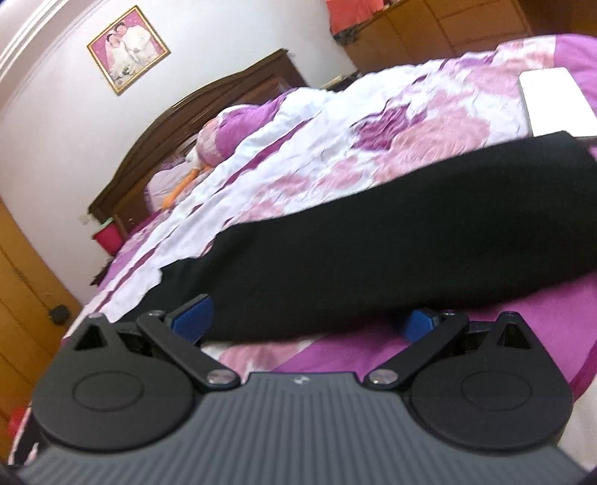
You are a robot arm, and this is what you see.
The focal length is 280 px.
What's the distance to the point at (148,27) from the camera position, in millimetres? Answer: 1593 mm
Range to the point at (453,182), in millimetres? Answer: 151 mm
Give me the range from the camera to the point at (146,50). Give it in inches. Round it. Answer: 66 in
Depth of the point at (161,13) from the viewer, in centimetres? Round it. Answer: 157 cm
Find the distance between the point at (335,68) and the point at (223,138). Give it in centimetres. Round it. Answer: 159 cm
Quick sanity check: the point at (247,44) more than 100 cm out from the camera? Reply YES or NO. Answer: YES
